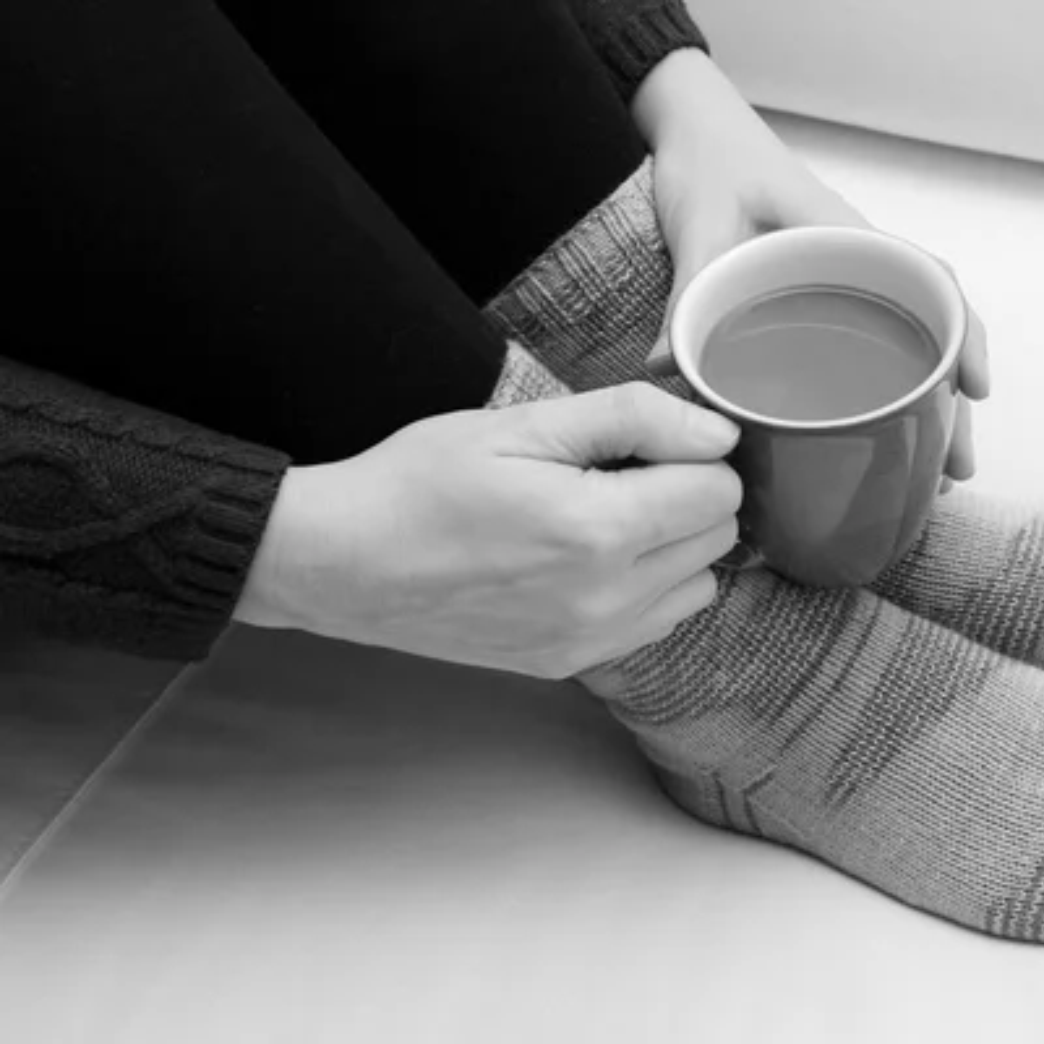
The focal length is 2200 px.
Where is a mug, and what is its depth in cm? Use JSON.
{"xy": [833, 460], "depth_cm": 61.8}
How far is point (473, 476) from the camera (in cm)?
62.5
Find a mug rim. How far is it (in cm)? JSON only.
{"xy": [831, 424], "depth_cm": 60.1}
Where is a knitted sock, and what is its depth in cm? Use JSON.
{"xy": [972, 549], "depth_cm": 80.0}
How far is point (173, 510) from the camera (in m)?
0.638
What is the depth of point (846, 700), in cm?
75.2
